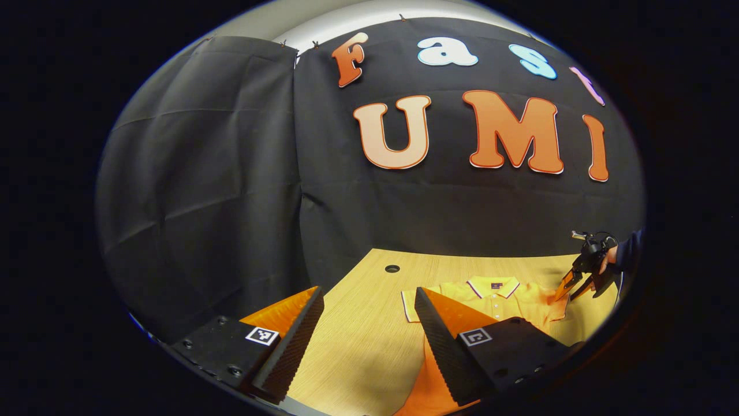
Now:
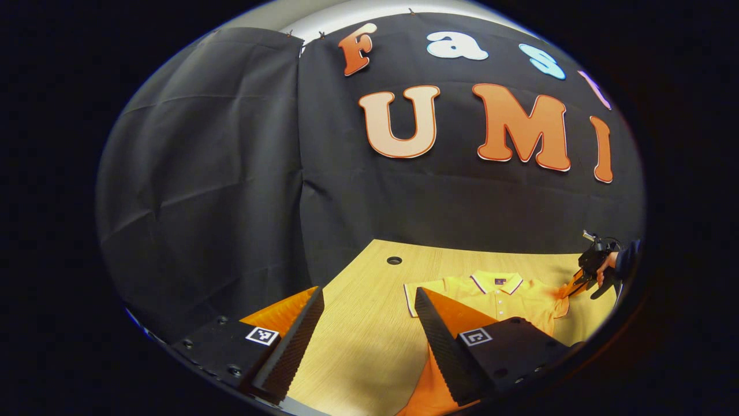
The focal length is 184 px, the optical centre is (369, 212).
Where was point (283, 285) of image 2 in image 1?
[285, 294]
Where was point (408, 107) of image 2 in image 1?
[401, 118]
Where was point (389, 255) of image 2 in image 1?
[388, 263]
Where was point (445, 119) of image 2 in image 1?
[437, 129]
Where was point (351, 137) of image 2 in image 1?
[347, 149]
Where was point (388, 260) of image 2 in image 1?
[386, 268]
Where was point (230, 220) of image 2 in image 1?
[232, 232]
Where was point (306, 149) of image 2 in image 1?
[304, 162]
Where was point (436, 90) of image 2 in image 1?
[427, 100]
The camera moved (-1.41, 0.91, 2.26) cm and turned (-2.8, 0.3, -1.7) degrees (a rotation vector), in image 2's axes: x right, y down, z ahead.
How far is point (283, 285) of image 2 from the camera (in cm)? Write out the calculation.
Match in image 1: (285, 294)
Lens distortion: too large to triangulate
Estimated depth: about 67.7 cm
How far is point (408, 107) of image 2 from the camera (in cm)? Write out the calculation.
Match in image 1: (401, 118)
Lens distortion: too large to triangulate
Estimated depth: about 57.4 cm
